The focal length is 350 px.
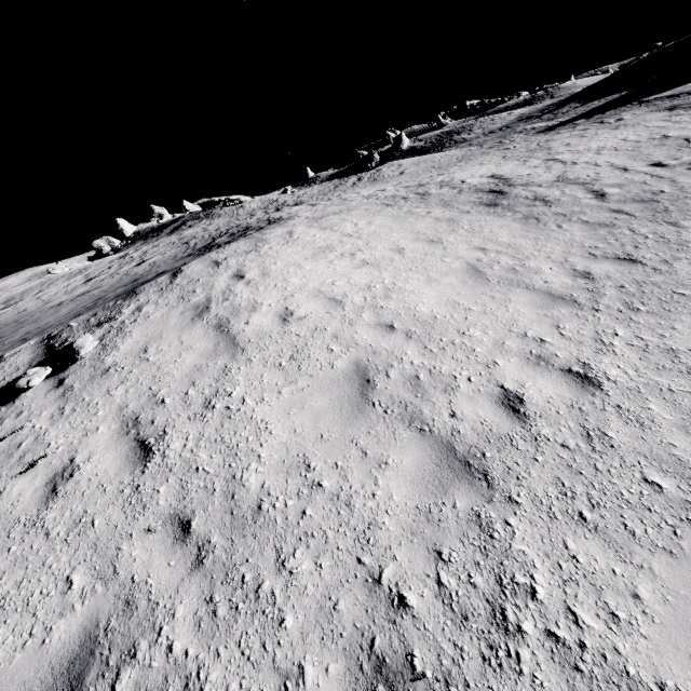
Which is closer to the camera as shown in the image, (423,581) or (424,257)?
(423,581)

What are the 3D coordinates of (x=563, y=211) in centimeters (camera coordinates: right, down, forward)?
(630, -389, 1001)

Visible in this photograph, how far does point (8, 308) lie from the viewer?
18.7m

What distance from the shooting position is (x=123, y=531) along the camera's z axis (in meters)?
3.79

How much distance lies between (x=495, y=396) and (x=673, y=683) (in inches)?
107

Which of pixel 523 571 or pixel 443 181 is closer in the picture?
pixel 523 571

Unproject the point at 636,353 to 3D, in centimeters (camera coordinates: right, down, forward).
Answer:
(407, 11, 483)

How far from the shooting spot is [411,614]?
2.85 metres

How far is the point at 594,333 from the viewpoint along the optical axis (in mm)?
5309

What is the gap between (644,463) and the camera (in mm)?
3566

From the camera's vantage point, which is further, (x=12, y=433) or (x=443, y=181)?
(x=443, y=181)

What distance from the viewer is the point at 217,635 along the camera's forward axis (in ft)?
9.72

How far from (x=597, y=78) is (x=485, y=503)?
9001cm

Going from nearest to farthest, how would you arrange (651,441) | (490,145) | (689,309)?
(651,441)
(689,309)
(490,145)

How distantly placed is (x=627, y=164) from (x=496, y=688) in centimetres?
1664

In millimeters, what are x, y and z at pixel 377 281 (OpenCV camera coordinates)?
(710, -1433, 7707)

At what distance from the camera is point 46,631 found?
10.4 feet

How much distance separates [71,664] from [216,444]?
222cm

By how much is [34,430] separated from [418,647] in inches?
235

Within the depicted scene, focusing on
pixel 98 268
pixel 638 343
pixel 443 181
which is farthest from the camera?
pixel 98 268

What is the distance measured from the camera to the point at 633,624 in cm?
262

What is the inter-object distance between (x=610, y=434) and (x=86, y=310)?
11374 millimetres

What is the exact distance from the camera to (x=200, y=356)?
6.08 meters
